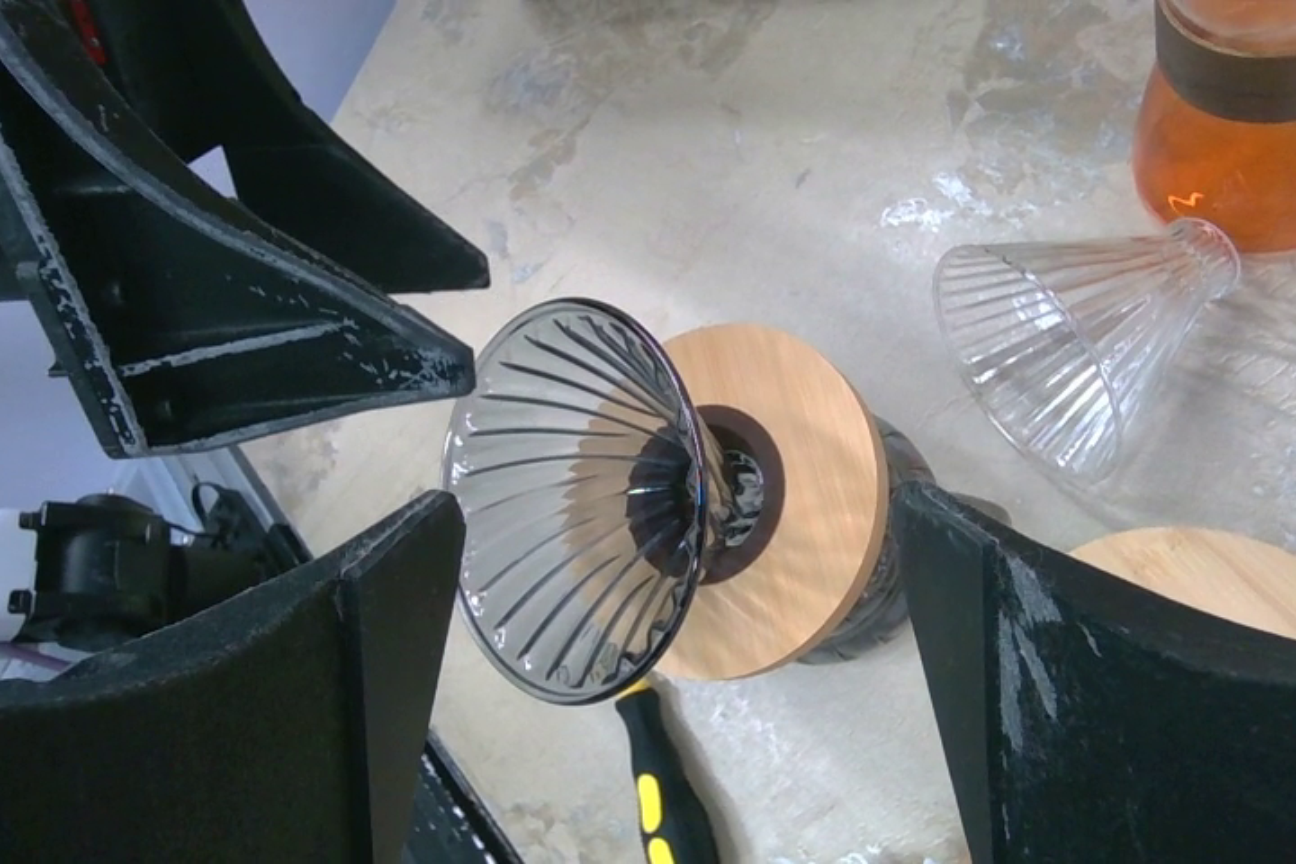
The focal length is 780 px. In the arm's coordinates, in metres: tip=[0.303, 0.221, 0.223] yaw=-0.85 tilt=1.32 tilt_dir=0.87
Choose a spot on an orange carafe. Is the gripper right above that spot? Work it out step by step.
Orange carafe: at (1280, 107)
Where the gripper would land: (937, 708)
Gap right in the picture ~ 0.144 m
Gap up in the picture ~ 0.137 m
Picture right, in the arm's axes = (cos(yaw), sin(yaw)) = (cos(-0.85), sin(-0.85)) = (0.660, -0.751)
Picture up, in the arm's axes = (-sin(yaw), cos(yaw)) = (0.751, 0.660)
Move = gap right * picture right + gap up * picture up = 0.144 * (0.660, -0.751) + 0.137 * (0.751, 0.660) = (0.198, -0.018) m
Goal = tip + move = (0.303, 0.221) + (0.198, -0.018) = (0.501, 0.203) m
Length of the move = sqrt(0.198**2 + (-0.018)**2) = 0.199 m
Lined up (within 0.02 m)? 0.199 >= 0.02, so no
